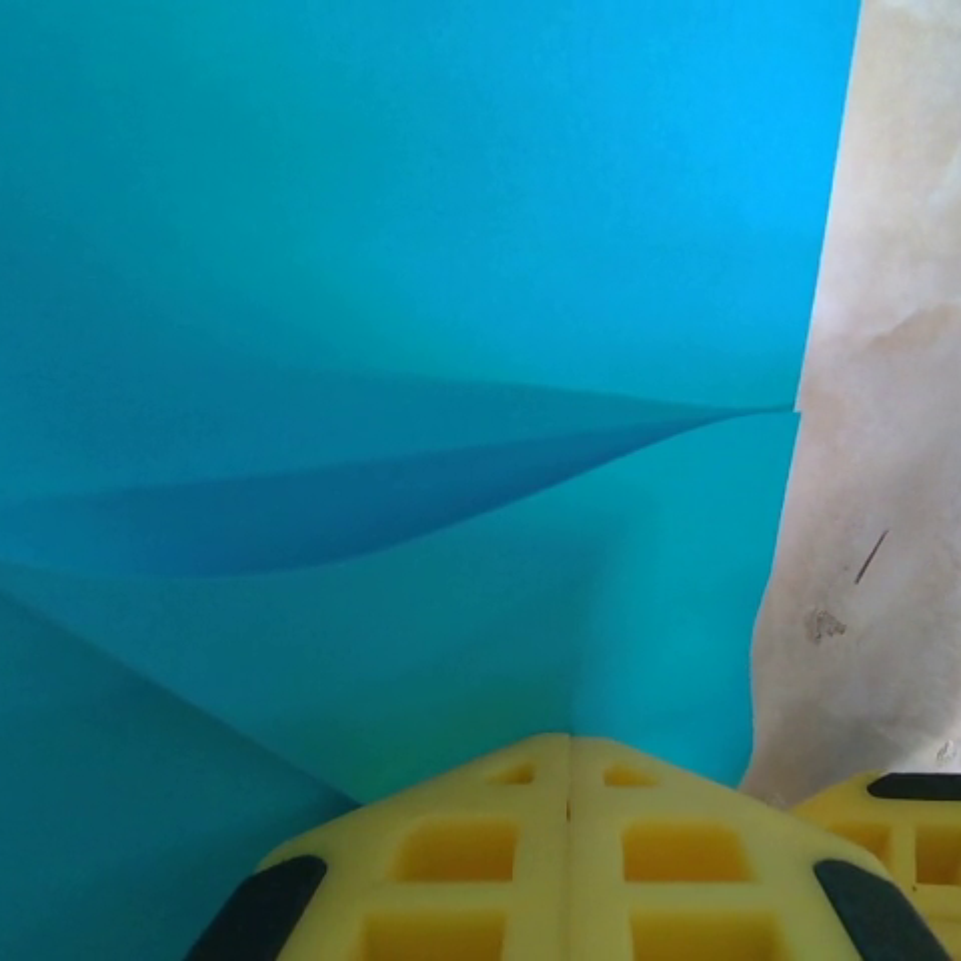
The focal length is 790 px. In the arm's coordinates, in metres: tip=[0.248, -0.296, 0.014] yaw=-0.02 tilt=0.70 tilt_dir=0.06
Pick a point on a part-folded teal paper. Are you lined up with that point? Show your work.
Part-folded teal paper: at (373, 329)
Spot straight below the gripper: (561, 766)
Gap right in the picture ≈ -0.018 m
Gap up in the picture ≈ 0.055 m
Picture right, in the arm's axes = (cos(yaw), sin(yaw)) = (cos(-0.02), sin(-0.02)) = (1.000, -0.020)
Picture up, in the arm's axes = (-sin(yaw), cos(yaw)) = (0.020, 1.000)
Move = gap right · picture right + gap up · picture up = -0.018 · (1.000, -0.020) + 0.055 · (0.020, 1.000) = (-0.017, 0.055) m
New position = tip + move = (0.248, -0.296) + (-0.017, 0.055) = (0.231, -0.241) m
Length of the move = √((-0.017)² + 0.055²) = 0.058 m
Lined up (within 0.02 m)? 0.058 ≥ 0.02, so no
